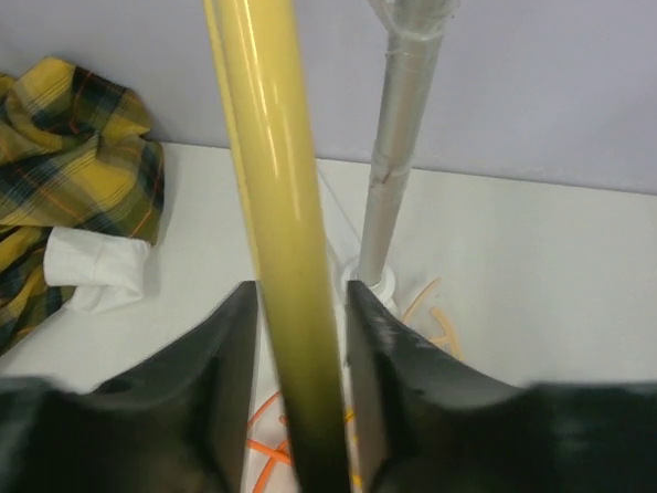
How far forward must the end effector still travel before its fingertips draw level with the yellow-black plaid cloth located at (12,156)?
~25.6 centimeters.

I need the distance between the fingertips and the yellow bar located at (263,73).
~7.6 centimeters.

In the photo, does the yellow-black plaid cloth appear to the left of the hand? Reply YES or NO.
YES.

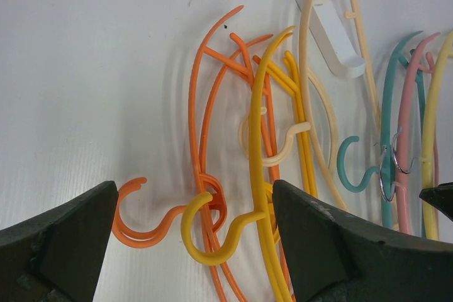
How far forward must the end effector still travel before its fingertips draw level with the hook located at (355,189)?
~9.7 centimeters.

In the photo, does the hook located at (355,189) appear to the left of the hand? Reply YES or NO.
NO.

